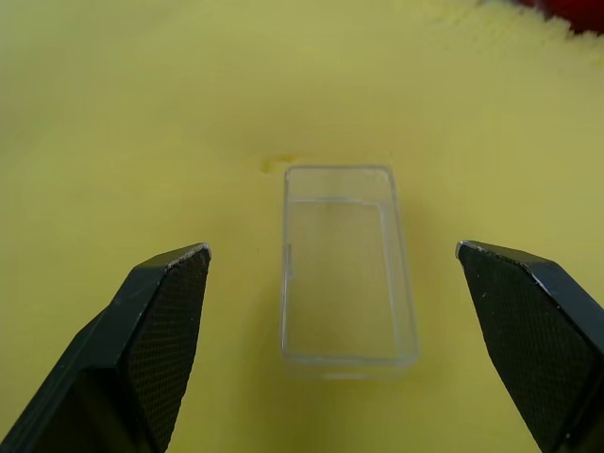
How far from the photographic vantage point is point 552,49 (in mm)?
188

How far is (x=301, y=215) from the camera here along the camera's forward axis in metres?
0.14

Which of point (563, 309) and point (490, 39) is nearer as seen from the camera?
point (563, 309)

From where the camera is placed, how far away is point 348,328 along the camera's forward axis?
0.362 ft

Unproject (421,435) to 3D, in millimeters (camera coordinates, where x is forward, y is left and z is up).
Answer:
(82, -26, -47)

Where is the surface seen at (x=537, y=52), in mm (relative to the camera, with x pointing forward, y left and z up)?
(187, -119, 88)

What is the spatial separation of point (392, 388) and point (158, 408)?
0.06 metres

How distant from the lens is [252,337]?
0.341 feet

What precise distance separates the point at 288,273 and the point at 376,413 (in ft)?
0.16

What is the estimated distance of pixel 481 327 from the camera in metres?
0.09

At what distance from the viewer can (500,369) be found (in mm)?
81

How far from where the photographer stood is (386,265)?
0.398 feet

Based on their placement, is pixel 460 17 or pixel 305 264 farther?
pixel 460 17

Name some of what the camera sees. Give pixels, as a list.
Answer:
- clear cover (346,270)

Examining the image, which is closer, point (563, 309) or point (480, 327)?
point (563, 309)

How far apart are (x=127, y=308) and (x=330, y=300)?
6.6 cm

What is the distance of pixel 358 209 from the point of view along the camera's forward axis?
0.14m
